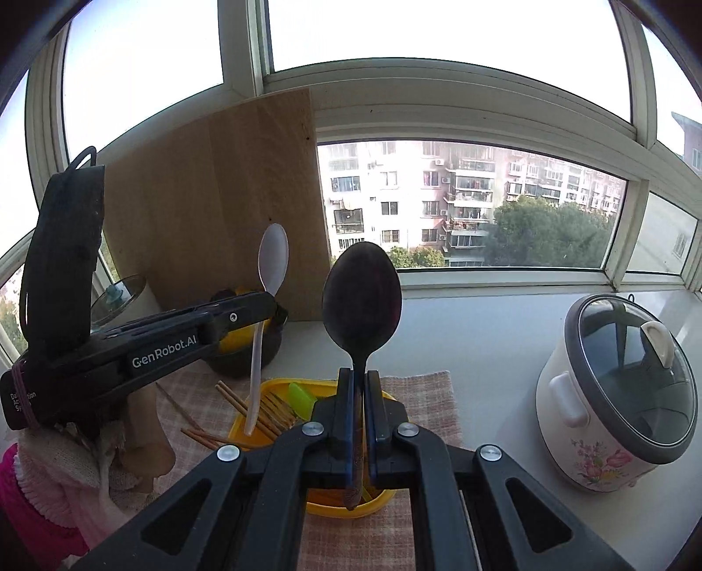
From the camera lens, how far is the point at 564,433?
0.690 feet

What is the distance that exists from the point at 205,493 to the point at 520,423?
1.300 ft

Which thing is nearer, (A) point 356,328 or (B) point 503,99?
(A) point 356,328

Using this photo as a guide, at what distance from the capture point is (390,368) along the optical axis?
0.42 meters

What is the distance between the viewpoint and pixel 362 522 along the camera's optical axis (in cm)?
23.8

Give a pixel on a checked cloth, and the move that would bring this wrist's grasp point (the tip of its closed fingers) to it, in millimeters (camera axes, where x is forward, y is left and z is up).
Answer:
(420,395), offset (241, -97, -95)

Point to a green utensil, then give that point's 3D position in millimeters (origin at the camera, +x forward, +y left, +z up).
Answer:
[303, 395], at (236, 46, -83)

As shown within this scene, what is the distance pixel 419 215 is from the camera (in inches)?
20.25

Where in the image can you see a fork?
(281, 406)

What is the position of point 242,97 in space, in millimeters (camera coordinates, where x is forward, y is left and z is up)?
(319, 182, 341)

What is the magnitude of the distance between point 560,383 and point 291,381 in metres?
0.28

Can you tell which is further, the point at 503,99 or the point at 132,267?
the point at 132,267

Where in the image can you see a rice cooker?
(619, 395)

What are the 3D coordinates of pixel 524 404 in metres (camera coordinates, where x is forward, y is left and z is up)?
(0.330, -0.259, -0.149)

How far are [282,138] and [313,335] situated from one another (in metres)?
0.34

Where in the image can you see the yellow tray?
(238, 433)

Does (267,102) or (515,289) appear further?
(515,289)

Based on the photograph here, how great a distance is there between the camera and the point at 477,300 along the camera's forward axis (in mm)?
533

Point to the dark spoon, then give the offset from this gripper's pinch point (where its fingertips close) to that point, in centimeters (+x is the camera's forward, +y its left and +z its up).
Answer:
(361, 299), offset (0.2, -0.3, 3.9)

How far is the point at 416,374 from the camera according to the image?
1.335ft

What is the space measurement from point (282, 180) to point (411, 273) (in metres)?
0.34

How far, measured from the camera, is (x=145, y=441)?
0.10 metres

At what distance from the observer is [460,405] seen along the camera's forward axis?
351 mm
